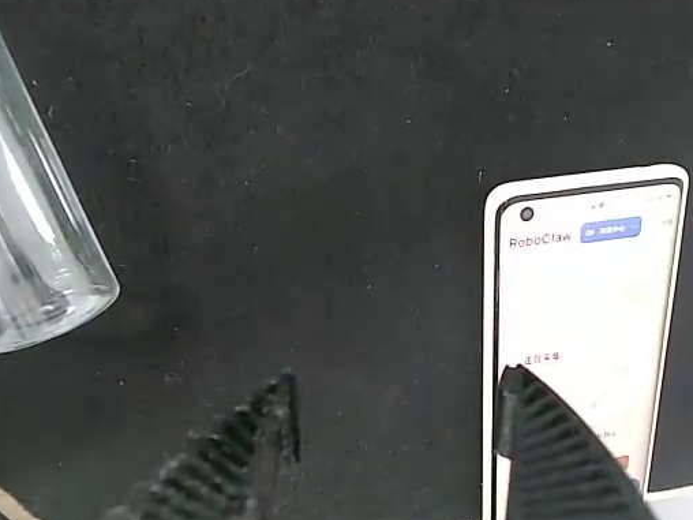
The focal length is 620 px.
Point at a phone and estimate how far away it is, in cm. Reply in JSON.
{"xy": [585, 347], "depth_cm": 23.7}
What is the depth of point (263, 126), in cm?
18.9
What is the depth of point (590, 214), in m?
0.21
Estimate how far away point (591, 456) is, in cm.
10.3
